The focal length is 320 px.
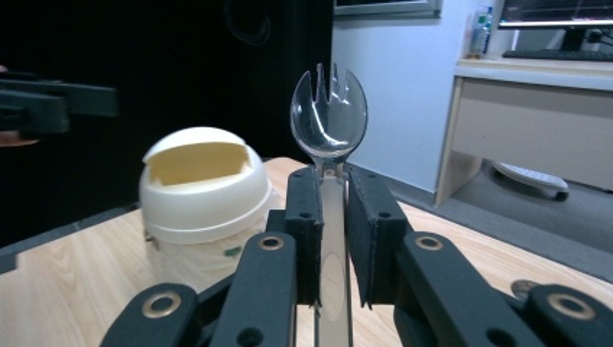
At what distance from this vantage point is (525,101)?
4.058ft

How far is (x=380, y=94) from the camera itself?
1690 millimetres

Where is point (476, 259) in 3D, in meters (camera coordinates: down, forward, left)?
(0.118, 0.428, -0.233)

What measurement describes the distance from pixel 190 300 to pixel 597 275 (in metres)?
1.627

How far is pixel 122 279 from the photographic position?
411 mm

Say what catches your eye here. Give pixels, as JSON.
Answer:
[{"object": "clear plastic spork", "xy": [328, 123]}]

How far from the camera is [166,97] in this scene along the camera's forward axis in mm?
1234

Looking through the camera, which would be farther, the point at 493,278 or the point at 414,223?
the point at 414,223

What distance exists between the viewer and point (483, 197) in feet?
5.578

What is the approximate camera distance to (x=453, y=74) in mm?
1384

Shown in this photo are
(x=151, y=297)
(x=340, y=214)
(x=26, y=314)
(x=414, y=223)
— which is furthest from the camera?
(x=414, y=223)

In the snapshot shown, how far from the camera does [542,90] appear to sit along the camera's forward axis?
118.5cm

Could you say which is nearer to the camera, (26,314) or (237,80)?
(26,314)

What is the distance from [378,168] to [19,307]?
1.685m

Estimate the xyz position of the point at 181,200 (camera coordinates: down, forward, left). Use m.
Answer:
(0.024, 0.274, 0.109)

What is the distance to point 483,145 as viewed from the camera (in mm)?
1407

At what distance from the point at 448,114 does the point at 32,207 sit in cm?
166.6

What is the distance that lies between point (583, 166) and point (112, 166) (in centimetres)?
176.2
